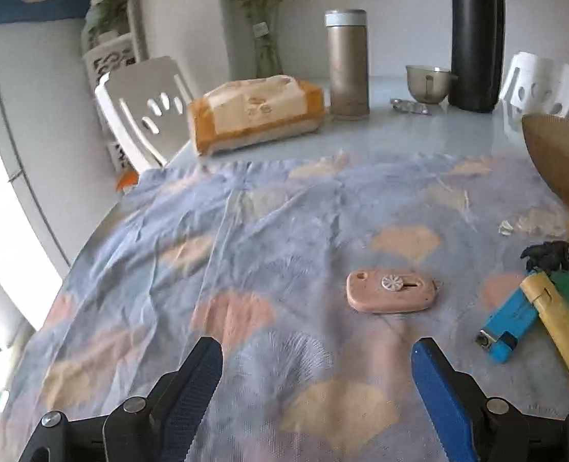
What's the depth of the spot at x=239, y=267 in this frame? Answer in a sentence.
=> Measured from the camera, the spot at x=239, y=267 is 22.3 cm away.
What's the depth of the spot at x=471, y=351 in this frame? Answer in a sentence.
=> Measured from the camera, the spot at x=471, y=351 is 14.2 cm away.
What's the depth of the spot at x=382, y=112 in this frame? Answer in a sentence.
=> Measured from the camera, the spot at x=382, y=112 is 53.1 cm away.
What's the depth of the spot at x=384, y=368 in this frame? Answer in a sentence.
=> Measured from the camera, the spot at x=384, y=368 is 14.5 cm away.
